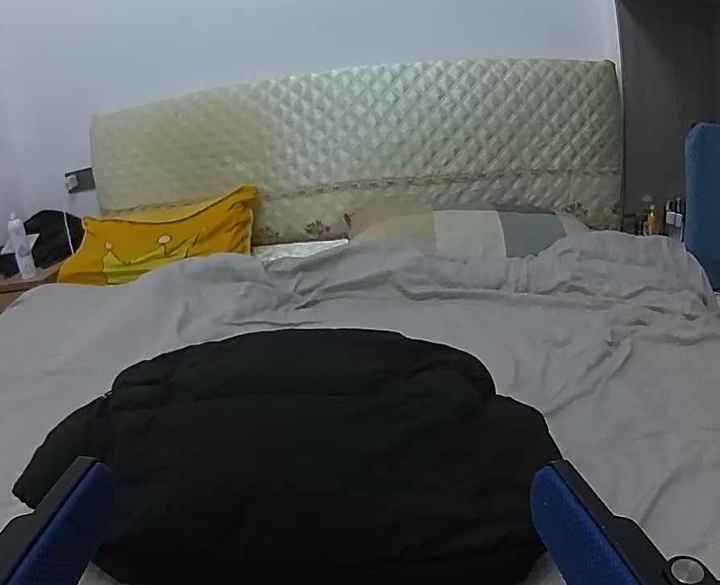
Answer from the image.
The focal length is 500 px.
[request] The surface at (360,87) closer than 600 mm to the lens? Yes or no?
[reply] no
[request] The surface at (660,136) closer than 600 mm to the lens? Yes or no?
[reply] no
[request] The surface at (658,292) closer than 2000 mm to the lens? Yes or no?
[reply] yes
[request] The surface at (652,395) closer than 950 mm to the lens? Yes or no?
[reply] yes
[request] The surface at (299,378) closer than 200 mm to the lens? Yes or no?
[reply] no
